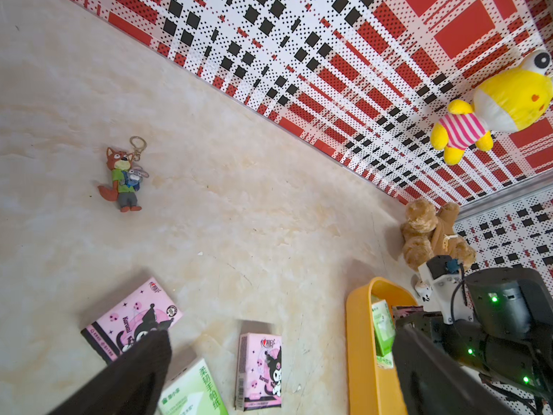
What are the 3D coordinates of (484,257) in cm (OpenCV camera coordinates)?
(67.0, 14.9, 77.6)

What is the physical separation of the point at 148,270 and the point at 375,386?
0.341 m

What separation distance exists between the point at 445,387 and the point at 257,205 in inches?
14.87

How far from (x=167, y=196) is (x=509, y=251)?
0.953 m

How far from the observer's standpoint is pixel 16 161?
0.262 metres

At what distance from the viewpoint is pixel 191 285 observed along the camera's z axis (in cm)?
31.7

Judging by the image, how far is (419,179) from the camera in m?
0.758

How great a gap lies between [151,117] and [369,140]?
0.520 metres

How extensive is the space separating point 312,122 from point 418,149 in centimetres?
30.8

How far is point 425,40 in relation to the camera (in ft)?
1.436

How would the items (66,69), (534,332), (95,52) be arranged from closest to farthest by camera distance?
1. (534,332)
2. (66,69)
3. (95,52)

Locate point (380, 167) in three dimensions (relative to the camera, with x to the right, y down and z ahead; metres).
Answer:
(0.315, -0.113, 0.729)

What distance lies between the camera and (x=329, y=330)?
419mm

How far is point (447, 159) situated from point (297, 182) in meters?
0.340

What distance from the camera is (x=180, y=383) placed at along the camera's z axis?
25.0cm

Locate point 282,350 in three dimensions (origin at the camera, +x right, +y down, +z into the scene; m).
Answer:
(0.009, 0.193, 0.356)

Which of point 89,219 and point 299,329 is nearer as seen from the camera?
point 89,219

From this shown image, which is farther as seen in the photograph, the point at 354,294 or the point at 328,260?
the point at 328,260

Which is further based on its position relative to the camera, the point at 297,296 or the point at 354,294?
the point at 354,294

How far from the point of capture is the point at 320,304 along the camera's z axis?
42.9 cm

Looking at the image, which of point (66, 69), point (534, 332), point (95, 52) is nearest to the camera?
point (534, 332)

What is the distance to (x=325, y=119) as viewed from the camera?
602 millimetres

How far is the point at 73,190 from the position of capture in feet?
0.924
